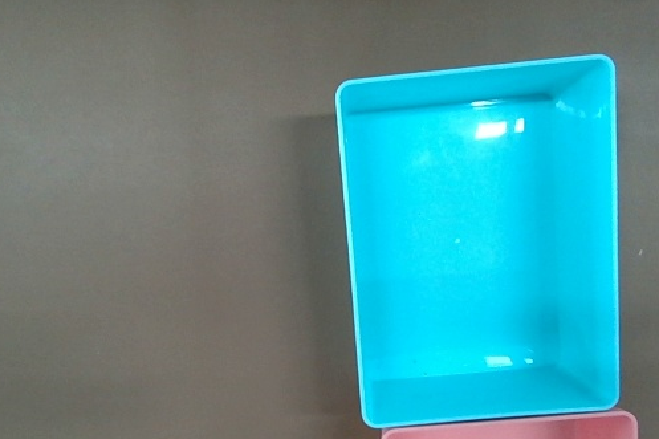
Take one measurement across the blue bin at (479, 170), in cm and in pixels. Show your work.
Actual size ~ 31.5 cm
Opposite edges: (473, 68), (501, 416)
Size in the image = sqrt((501 - 473)**2 + (416 - 68)**2) = 349 px
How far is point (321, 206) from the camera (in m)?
0.553
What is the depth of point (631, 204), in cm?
54.0
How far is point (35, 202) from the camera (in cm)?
56.5
